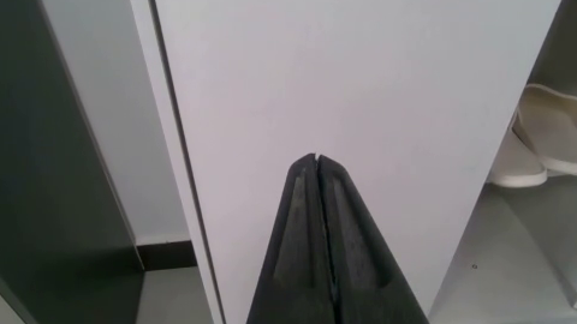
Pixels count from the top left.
camera depth of point (545, 207) = 57.7 centimeters
Euclidean point (190, 270)–point (79, 138) = 34.0 centimeters
camera range to point (79, 138) = 52.3 centimeters
point (190, 270) depth (from camera) = 74.3 centimeters
point (575, 88) camera range = 52.2 centimeters
point (102, 228) depth value = 57.2 centimeters
distance camera to point (465, 318) = 51.3 centimeters
